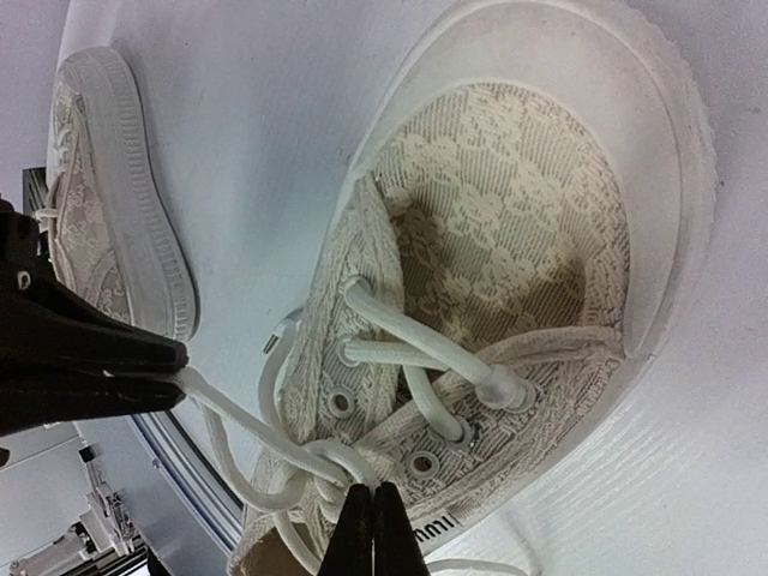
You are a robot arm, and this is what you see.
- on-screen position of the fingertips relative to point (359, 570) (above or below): Above
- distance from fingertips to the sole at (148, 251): 0.21m
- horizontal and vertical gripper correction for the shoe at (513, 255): Right by 0.03m / up by 0.05m
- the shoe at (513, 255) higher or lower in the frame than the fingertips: Higher
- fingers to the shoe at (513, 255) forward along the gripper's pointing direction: 0.03m
